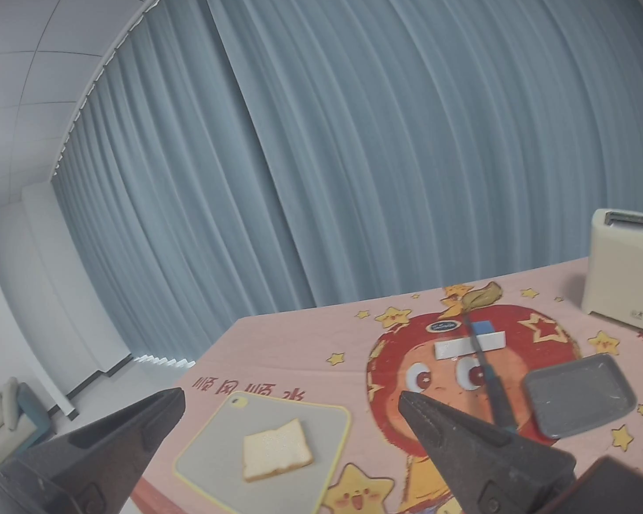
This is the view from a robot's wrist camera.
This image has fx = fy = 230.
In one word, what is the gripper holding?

Nothing

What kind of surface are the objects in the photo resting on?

A table with a cartoon-printed cover

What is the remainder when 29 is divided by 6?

5

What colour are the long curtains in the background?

The curtains are greyish blue.

Looking at this photo, what's the depth of the grey cutting board at (219, 463)? Answer in inches.

The camera is 9.2 inches from the grey cutting board at (219, 463).

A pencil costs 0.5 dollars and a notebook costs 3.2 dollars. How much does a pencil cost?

0.5 dollars

